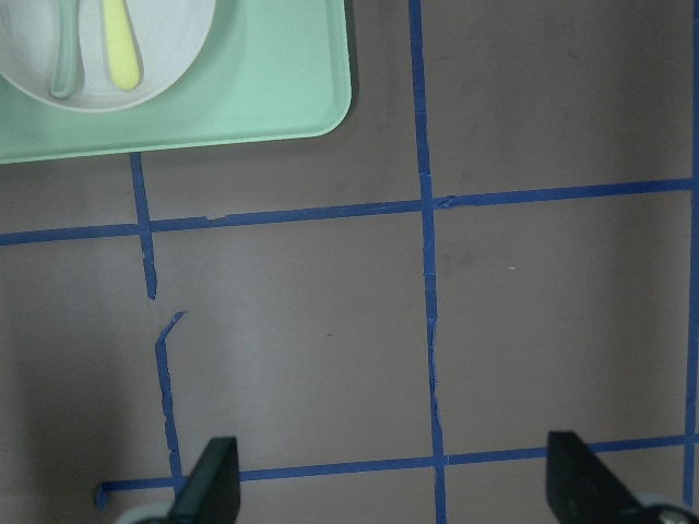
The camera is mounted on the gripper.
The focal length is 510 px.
how far ahead along the gripper direction is the white plate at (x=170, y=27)
Report lengths in cm. Just the number.
27
Give the end-effector-frame move to the small yellow plastic fork, all three parts. Report lengths in cm. Just the number. Count right and up and forward as positive.
-20, +19, +26
L/R offset to the white plate from the tips? Report lengths in cm. Just the number. Use signs: + is right.
-16
Homework: in the wrist camera image, how far above or below the gripper axis is the white plate? Report lengths in cm. Just the number. Count up as positive.
+22
